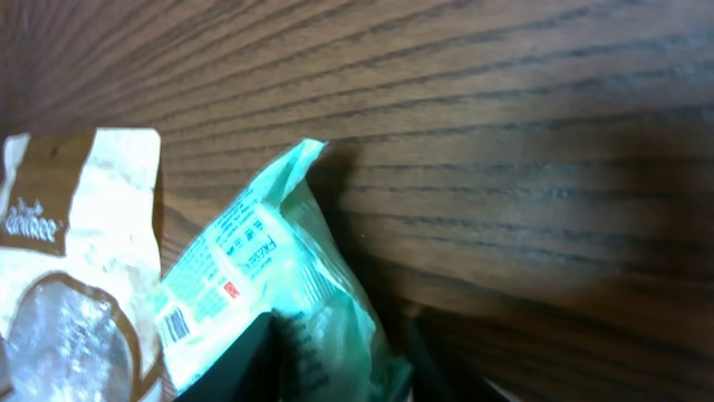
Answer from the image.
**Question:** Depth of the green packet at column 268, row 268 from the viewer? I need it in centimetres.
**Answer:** It's 9 cm away.

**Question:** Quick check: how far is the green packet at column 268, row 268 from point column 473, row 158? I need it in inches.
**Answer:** Looks like 2 in.

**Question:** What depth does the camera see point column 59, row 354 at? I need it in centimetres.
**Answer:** 18 cm or so.

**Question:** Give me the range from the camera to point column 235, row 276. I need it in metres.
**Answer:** The depth is 0.10 m.

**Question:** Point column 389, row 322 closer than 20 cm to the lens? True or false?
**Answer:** True

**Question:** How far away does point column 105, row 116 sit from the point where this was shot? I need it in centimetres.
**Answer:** 20 cm from the camera.

